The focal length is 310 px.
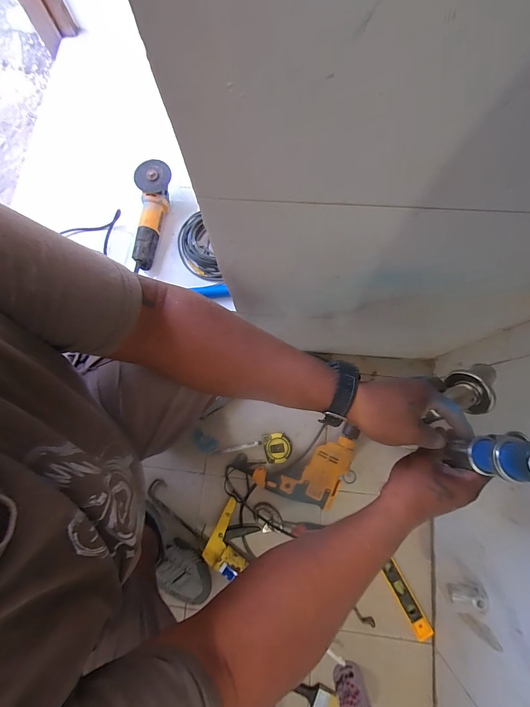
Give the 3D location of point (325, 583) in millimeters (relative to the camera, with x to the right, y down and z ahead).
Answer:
(60, 227, 302)

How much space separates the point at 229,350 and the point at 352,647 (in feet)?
2.59

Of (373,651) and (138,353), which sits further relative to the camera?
(373,651)

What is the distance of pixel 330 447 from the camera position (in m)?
0.73

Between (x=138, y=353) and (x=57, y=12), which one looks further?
(x=57, y=12)

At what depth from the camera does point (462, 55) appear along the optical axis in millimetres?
161

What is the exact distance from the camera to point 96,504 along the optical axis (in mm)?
279

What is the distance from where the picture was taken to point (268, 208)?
279 mm

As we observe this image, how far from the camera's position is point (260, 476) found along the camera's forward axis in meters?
0.74

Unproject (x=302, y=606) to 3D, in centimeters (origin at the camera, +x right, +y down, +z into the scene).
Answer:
(3.5, 23.8, 28.8)

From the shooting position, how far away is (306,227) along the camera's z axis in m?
0.30

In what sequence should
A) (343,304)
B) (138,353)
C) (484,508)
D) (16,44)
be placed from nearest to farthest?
(138,353), (343,304), (484,508), (16,44)

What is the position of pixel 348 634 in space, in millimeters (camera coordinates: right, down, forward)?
(190, 635, 692)

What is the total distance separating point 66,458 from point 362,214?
0.33 metres

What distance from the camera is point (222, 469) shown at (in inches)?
30.40

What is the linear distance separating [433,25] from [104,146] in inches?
67.51

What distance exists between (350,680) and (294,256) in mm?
845

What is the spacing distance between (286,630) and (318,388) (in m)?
0.22

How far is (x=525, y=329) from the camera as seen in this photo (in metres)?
0.51

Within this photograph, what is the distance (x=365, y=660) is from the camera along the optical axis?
26.44 inches

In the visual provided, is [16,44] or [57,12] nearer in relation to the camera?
[57,12]

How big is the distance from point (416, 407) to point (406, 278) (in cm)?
17.5

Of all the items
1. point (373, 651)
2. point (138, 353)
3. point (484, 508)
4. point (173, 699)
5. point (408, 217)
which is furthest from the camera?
point (373, 651)
